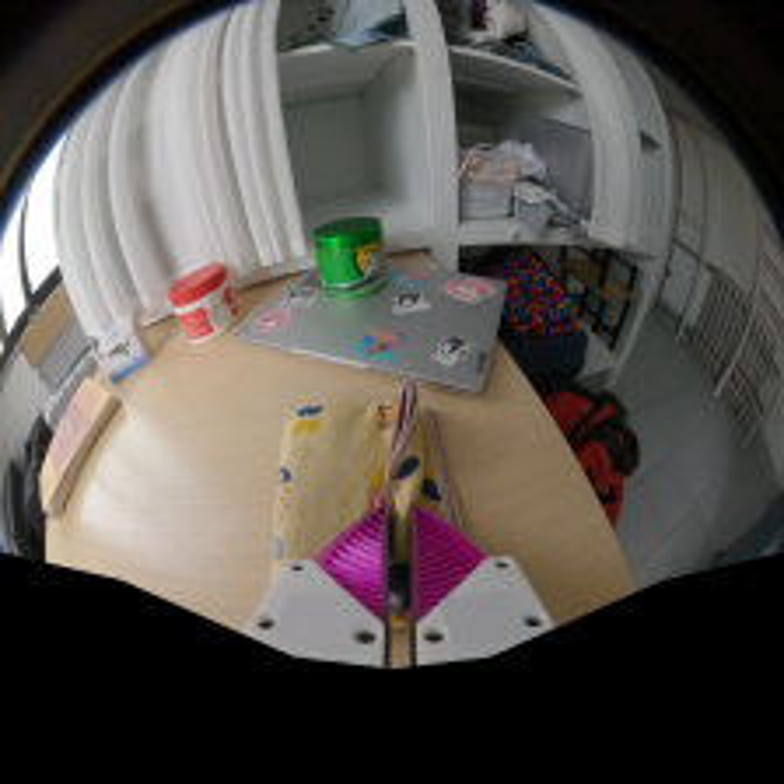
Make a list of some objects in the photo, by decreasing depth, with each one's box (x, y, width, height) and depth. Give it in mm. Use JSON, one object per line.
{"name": "red backpack", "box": [542, 385, 98, 143], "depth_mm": 874}
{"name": "colorful patterned bag", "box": [486, 248, 95, 88], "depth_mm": 687}
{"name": "white shelving unit", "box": [458, 217, 116, 28], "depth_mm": 499}
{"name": "clear plastic bin", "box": [458, 150, 60, 70], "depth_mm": 440}
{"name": "red and white container", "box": [168, 262, 70, 81], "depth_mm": 340}
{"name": "green jar", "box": [312, 217, 73, 81], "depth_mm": 328}
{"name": "gray laptop", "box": [234, 266, 274, 126], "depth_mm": 319}

